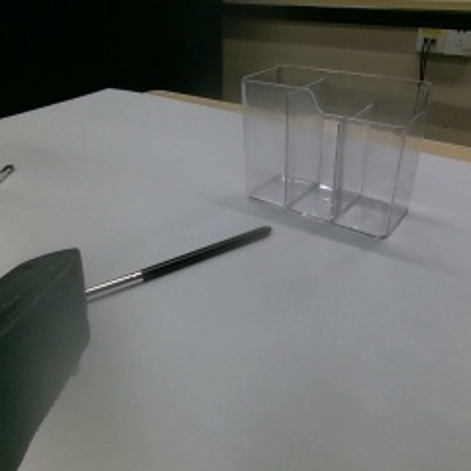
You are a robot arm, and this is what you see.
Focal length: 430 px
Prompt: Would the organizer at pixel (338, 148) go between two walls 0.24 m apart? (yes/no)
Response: yes

